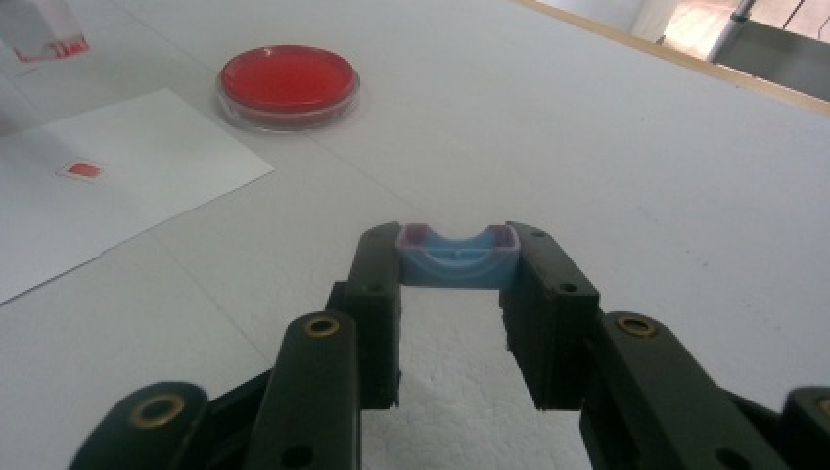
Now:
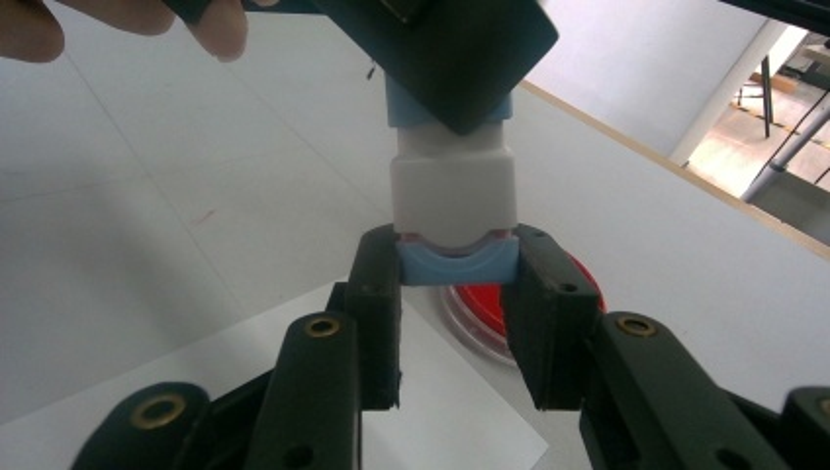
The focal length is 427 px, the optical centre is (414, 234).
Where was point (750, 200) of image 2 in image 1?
[716, 59]
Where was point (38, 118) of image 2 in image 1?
out of view
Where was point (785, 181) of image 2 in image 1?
[750, 30]
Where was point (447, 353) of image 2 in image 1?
[214, 130]
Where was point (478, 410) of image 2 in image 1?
[226, 156]
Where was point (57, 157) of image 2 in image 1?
out of view
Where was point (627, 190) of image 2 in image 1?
[457, 21]
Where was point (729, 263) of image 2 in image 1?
[534, 61]
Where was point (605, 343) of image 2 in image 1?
on the gripper
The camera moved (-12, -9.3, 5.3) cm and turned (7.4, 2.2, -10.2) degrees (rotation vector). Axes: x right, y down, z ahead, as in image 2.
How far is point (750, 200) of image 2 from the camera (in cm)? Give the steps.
Same point in image 1: (716, 59)
Lens distortion: small
With the camera's turn undone = (716, 59) rotated by (-7.4, -2.2, 10.2) degrees = (702, 174)
Shift in x = 702 − 750 = -48 px
Pixels from centre = 702 − 414 = 288 px
Depth = (focal length × move right − pixels from centre × move ahead) / shift = (427 × (-12) − 288 × 5.3) / (-48) = (-5124 − 1526.4) / (-48) = -6650.4 / (-48) = 138.5 cm
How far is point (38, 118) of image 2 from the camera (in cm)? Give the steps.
Same point in image 1: out of view, so can't triangulate
Depth by eye ≈ 22.0 cm
